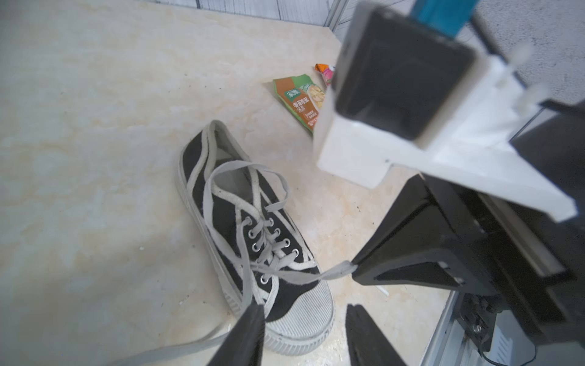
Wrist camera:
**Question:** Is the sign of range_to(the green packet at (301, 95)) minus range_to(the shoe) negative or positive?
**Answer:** positive

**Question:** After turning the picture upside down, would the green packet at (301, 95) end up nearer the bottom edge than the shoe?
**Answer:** yes

